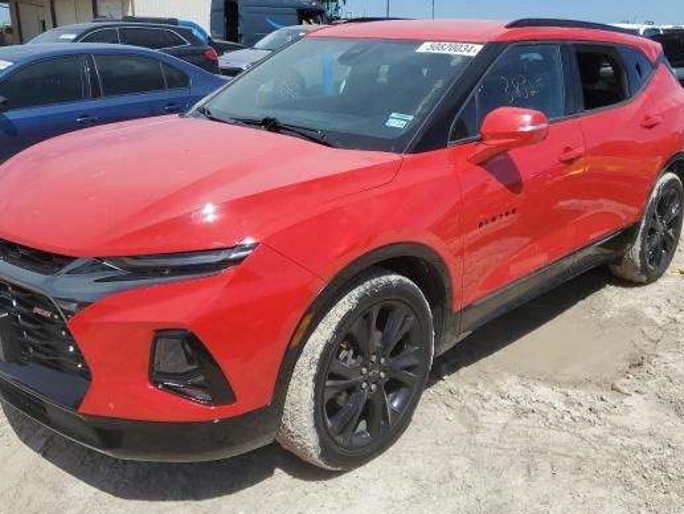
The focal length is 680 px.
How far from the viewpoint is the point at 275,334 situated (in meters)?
2.24

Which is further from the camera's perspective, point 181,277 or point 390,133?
point 390,133

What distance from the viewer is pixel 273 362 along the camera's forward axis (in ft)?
7.45

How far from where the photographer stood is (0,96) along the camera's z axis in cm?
580

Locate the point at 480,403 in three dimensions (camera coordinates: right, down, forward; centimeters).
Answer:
(66, 70, 327)

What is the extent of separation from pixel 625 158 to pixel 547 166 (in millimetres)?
941

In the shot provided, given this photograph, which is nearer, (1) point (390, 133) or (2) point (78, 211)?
(2) point (78, 211)

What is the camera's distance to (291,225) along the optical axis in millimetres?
2272

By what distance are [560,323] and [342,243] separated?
2.28m

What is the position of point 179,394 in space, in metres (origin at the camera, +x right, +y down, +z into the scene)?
(-0.51, 0.43, 2.19)

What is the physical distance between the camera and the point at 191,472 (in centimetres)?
277

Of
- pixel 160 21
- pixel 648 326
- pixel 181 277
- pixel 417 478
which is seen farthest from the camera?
pixel 160 21

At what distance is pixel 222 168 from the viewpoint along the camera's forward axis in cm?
253

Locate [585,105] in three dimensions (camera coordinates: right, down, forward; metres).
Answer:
(1.35, -0.84, 3.73)

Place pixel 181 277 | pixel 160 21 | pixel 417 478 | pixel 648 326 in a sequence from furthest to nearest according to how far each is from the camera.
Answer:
1. pixel 160 21
2. pixel 648 326
3. pixel 417 478
4. pixel 181 277

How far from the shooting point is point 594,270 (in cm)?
500

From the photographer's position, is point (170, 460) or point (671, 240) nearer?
point (170, 460)

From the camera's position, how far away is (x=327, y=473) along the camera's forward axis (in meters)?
2.76

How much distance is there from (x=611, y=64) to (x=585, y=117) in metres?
0.65

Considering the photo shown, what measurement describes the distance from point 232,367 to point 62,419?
60 cm

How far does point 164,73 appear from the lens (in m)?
6.93

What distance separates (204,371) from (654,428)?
2.11 meters

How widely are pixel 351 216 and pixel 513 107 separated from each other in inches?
41.1
